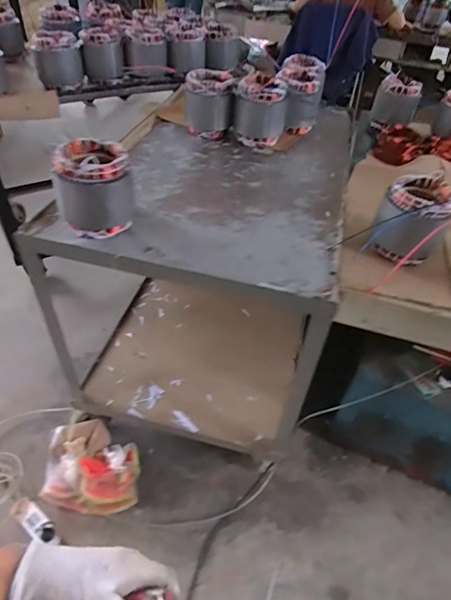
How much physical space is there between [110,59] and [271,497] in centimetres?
171.4

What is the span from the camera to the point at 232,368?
154.9cm

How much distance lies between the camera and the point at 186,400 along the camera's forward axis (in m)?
1.377

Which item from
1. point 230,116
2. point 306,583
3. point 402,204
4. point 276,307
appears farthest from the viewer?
point 276,307

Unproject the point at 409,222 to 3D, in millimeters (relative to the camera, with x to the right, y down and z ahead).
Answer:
(414, -174, 941)

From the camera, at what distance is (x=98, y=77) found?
1.661m

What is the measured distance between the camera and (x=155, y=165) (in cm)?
122.8

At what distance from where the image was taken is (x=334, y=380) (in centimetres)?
131.1

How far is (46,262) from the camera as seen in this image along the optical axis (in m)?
2.045

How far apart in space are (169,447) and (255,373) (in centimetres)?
39.8

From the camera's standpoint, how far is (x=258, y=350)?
158.0 centimetres

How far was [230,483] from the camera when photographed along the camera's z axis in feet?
4.538

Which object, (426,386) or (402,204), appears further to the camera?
(426,386)

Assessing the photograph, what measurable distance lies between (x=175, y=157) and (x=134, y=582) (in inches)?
45.02

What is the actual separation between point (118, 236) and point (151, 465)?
0.853m

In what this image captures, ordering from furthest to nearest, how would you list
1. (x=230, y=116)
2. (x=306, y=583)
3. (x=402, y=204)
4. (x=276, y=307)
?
(x=276, y=307)
(x=230, y=116)
(x=306, y=583)
(x=402, y=204)

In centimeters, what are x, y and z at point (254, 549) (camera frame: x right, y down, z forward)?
(8.9, 75.3, 125.6)

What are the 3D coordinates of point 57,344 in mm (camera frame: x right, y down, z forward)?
(-483, 129, 1202)

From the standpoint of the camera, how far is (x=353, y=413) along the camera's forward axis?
138.2 centimetres

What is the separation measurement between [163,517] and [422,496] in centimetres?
87.3

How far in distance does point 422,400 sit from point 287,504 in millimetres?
547

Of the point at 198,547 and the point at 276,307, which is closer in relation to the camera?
the point at 198,547

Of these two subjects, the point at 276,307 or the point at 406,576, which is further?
the point at 276,307
